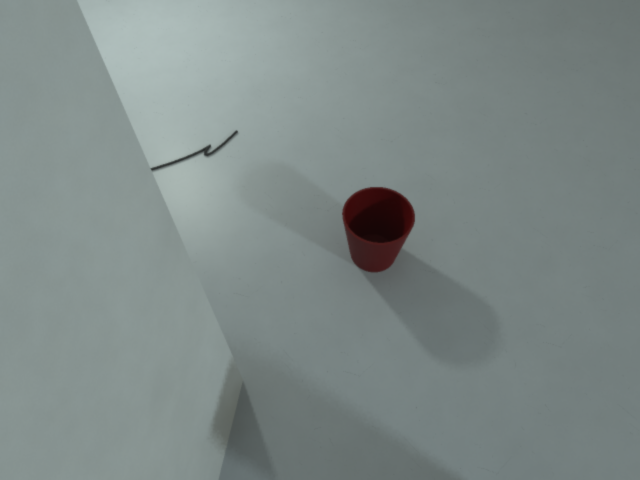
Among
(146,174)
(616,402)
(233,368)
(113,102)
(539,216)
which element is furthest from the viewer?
(539,216)

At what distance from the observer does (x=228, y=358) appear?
508 millimetres

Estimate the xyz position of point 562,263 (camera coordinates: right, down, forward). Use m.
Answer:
(0.334, 0.032, 0.675)

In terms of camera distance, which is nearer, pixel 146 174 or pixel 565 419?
pixel 146 174

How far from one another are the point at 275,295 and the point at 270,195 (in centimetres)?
17.2

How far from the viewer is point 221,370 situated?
0.487 meters

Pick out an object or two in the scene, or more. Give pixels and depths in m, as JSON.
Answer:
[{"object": "cup", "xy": [377, 225], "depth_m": 0.687}]

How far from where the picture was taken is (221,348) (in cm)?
47.7

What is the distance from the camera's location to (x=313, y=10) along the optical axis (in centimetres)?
102.8

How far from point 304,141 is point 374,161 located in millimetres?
122

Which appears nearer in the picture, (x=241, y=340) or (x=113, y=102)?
(x=113, y=102)

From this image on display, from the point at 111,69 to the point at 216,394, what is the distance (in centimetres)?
71.3

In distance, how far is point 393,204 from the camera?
649 millimetres

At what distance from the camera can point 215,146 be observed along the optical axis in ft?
2.653

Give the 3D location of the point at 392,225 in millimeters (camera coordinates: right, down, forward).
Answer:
(100, -20, 672)

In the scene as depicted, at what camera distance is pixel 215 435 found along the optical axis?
1.621 ft

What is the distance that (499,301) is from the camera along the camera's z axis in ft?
2.113

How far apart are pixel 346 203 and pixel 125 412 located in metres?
0.398
